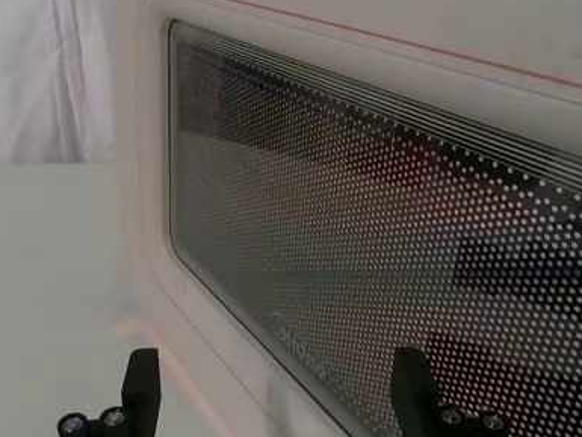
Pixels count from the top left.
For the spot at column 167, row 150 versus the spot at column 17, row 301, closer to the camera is the spot at column 167, row 150.
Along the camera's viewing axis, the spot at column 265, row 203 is 0.243 meters out.
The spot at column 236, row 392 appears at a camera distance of 0.293 meters.
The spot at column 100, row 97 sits 0.632 meters from the camera.
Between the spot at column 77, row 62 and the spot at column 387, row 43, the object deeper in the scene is the spot at column 77, row 62.
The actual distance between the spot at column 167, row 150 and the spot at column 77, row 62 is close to 0.377 meters.
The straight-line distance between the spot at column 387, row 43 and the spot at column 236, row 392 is 0.189 meters.
